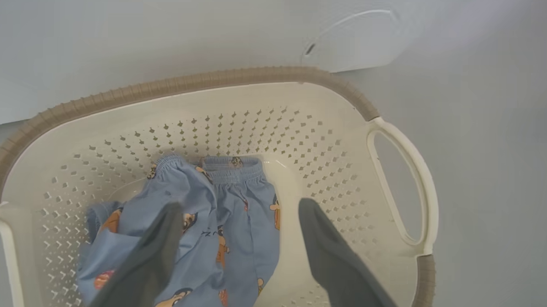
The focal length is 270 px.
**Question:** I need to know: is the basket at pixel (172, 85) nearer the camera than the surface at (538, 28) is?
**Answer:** Yes.

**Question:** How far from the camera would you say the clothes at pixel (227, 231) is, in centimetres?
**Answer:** 30.5 centimetres.

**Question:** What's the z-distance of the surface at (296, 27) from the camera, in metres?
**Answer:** 0.278 metres.

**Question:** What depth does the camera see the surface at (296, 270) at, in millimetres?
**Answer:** 322 millimetres.

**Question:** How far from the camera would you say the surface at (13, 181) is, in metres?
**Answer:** 0.166 metres.

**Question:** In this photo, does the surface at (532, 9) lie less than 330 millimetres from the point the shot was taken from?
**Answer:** No.

